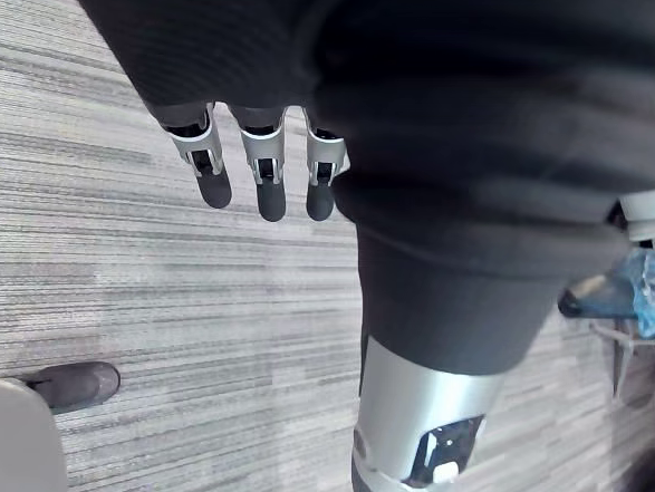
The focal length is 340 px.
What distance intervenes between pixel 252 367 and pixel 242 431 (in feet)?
0.348

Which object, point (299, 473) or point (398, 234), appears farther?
point (299, 473)

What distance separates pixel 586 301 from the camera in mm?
1237

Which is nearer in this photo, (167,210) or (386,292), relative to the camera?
(386,292)

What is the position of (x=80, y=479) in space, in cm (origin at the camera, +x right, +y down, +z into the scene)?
(-34.6, 32.7, 45.9)

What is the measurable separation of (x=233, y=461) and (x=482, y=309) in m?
0.636

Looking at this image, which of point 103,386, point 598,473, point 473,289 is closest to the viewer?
point 473,289

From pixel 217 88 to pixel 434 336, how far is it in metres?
0.076

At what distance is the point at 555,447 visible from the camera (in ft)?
3.432

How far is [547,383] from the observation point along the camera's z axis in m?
1.083

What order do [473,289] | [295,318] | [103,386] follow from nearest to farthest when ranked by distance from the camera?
[473,289]
[103,386]
[295,318]

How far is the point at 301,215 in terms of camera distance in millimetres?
696

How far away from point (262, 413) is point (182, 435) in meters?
0.132

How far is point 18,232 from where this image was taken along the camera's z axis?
0.478 m

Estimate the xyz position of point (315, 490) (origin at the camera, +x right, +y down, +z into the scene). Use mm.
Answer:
(-24, 460, 612)

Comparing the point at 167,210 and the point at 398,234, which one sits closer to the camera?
the point at 398,234

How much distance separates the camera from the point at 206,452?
540 mm

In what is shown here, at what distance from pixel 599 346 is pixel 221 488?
59.90 inches

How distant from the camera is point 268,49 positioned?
0.068 meters

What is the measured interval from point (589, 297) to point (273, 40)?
1.546 meters

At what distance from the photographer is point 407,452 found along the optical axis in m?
0.080

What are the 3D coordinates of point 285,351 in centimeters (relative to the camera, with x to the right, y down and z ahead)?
(-8.1, 20.2, 63.0)

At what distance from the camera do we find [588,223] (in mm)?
60
